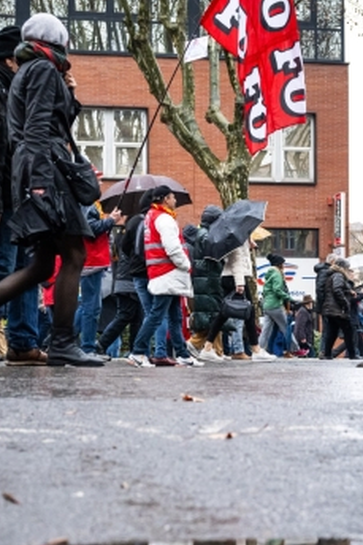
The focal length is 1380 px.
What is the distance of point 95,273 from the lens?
12.2m

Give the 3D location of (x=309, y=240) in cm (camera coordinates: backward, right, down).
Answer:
(-3619, 335, -84)

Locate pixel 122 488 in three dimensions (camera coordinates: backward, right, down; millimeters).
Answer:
(-3032, -130, 480)

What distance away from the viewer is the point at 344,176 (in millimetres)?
36276

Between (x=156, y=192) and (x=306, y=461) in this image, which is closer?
(x=306, y=461)

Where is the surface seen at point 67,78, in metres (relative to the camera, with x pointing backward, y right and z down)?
(-8.01, -0.66, -1.12)

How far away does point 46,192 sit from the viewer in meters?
7.54

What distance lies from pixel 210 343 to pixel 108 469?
11.8 m

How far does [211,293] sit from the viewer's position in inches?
598

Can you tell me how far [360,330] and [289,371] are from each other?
1610 cm

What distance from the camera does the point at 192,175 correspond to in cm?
3533

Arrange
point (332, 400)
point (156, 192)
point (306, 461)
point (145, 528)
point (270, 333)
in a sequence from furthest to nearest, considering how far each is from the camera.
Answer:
point (270, 333) → point (156, 192) → point (332, 400) → point (306, 461) → point (145, 528)

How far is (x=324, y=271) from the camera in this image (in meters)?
20.9

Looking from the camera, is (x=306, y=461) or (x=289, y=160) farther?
(x=289, y=160)

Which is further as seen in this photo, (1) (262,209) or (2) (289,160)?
(2) (289,160)

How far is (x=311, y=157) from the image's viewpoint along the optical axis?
36555 mm

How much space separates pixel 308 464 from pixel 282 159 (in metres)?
33.1

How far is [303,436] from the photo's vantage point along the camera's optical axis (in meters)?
4.09

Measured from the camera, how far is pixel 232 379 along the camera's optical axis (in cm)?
769

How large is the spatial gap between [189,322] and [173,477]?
41.4ft

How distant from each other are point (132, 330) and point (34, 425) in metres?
11.3

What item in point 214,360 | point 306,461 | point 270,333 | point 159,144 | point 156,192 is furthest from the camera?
point 159,144

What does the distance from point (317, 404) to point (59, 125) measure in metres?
3.20
